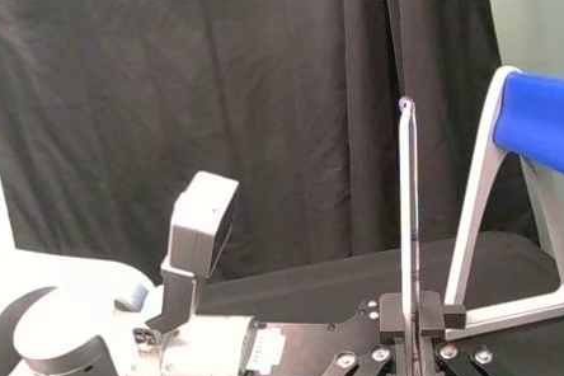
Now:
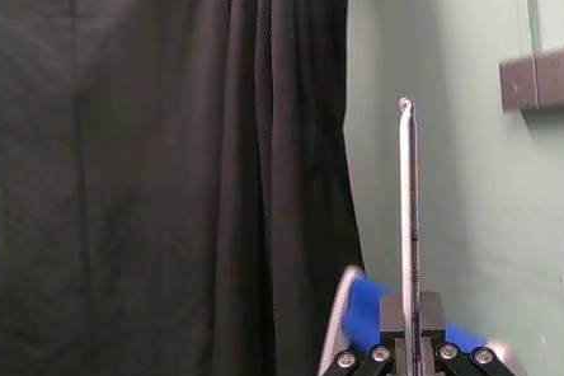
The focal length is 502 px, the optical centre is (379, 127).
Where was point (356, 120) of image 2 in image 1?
out of view
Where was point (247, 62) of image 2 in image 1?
out of view
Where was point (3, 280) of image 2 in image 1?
[157, 126]
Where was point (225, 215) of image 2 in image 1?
[351, 51]
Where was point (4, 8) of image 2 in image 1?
out of view
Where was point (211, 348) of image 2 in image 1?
[349, 190]
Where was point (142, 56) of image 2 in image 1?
out of view
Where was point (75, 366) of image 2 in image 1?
hidden
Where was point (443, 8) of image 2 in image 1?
out of view
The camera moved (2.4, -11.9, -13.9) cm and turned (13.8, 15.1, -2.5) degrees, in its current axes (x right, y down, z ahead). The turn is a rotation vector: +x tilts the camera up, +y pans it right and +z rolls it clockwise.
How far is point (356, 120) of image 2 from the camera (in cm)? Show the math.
Match in image 1: out of view, so can't triangulate
Depth ≈ 151.6 cm
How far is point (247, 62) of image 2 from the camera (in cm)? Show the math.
Match in image 1: out of view, so can't triangulate
Depth ≈ 118.5 cm
